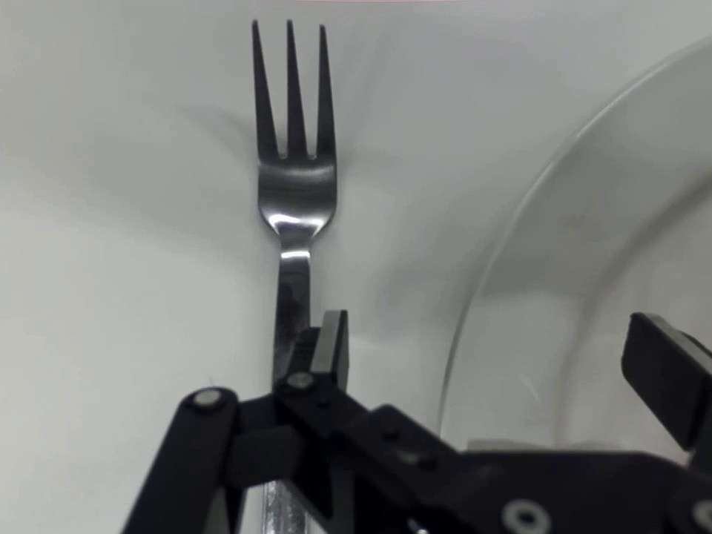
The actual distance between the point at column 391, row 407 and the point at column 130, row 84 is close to 131 mm.
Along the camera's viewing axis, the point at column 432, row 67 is 163 mm out.
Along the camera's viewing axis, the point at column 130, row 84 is 162 mm out.
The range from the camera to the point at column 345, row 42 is 162 mm.
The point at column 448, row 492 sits 75 mm from the camera.
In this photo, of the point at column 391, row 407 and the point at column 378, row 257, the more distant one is the point at column 378, row 257.
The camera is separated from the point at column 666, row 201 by 162 mm.
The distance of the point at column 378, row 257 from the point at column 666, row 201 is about 97 mm.
